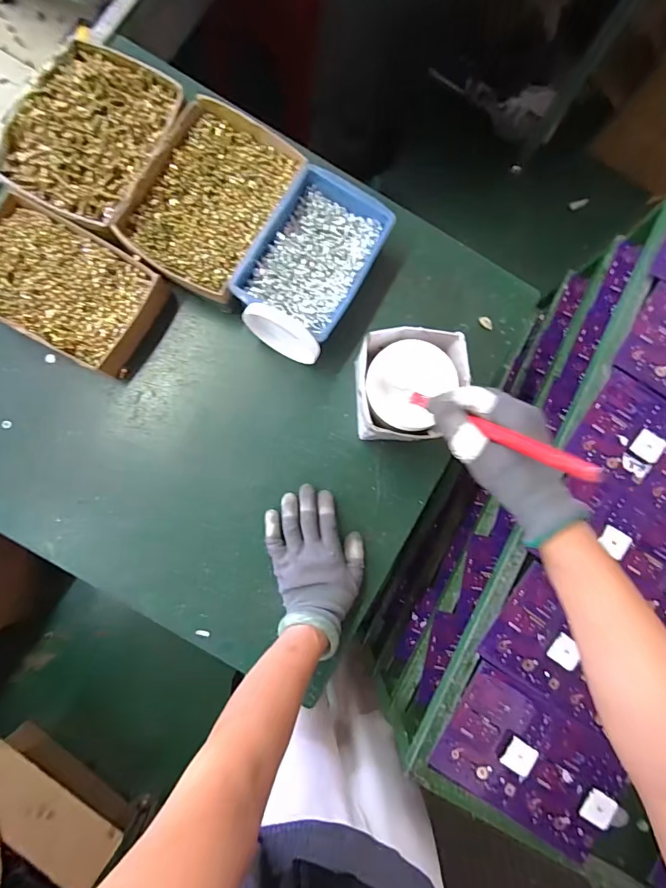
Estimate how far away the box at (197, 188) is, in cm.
54.3
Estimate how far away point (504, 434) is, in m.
0.379
